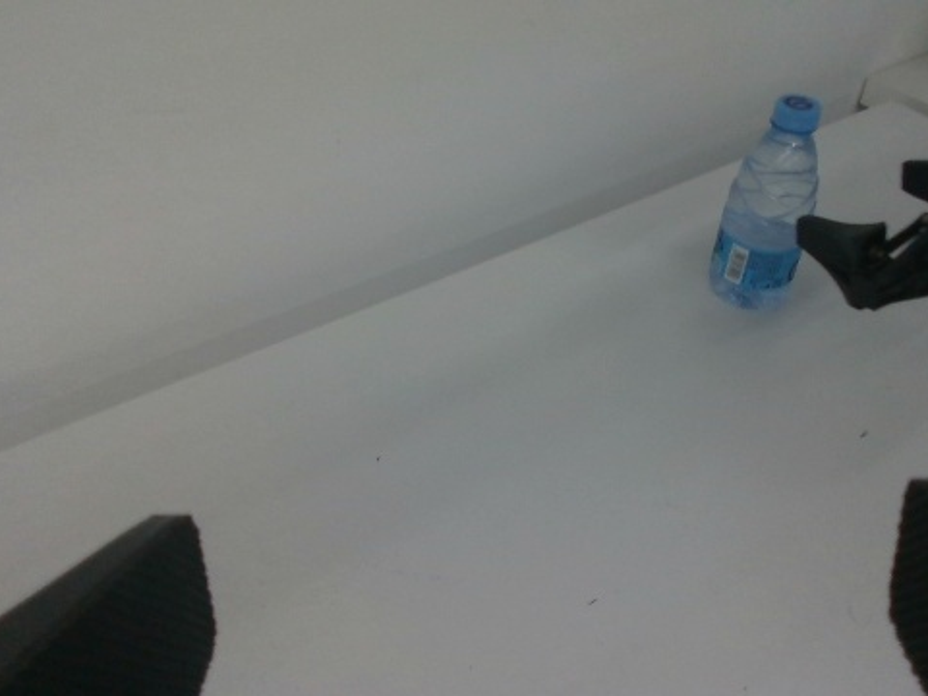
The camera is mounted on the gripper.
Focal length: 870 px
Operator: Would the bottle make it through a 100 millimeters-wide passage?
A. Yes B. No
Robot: A
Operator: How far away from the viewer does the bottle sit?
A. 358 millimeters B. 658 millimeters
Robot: B
